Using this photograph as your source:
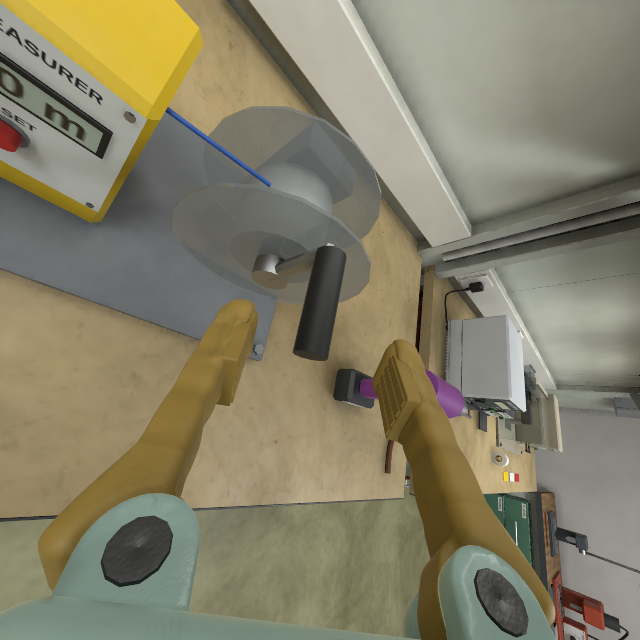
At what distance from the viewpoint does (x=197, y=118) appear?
0.398m

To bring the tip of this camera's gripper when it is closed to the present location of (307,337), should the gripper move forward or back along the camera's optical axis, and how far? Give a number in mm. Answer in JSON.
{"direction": "forward", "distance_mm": 31}

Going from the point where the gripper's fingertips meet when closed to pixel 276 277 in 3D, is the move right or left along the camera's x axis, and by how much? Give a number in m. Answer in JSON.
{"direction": "left", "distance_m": 0.035}

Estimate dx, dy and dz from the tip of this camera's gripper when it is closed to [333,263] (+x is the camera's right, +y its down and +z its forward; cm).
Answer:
(0.9, -5.0, 4.9)

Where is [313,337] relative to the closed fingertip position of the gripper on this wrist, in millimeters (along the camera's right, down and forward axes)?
(-3, -3, 30)

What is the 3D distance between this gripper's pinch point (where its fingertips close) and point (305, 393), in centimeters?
37.2

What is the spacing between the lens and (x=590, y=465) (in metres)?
2.403

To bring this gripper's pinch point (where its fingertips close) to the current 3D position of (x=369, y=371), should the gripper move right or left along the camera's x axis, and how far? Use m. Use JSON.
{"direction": "right", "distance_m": 0.111}

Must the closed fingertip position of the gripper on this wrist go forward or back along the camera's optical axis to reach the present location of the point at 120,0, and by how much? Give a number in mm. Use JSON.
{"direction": "forward", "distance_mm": 19}

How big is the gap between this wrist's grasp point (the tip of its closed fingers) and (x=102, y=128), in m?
0.187

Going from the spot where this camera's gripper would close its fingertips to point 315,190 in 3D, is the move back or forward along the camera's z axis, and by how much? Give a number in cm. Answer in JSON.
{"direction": "forward", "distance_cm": 10.6}

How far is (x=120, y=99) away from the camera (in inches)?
6.05

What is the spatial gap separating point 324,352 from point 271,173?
16.5 cm

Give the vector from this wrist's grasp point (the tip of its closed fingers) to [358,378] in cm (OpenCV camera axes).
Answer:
(7.2, 9.5, 39.3)

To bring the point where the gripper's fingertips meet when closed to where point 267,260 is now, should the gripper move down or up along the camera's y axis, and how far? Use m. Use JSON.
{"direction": "up", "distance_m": 0.062}

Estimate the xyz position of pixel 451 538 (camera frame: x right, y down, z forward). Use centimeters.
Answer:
(3.1, 5.2, 6.8)

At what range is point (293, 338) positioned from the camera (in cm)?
48.3

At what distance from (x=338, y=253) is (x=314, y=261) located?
0.056ft

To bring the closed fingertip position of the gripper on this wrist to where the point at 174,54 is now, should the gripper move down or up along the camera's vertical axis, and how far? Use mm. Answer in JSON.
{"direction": "up", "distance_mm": 175}
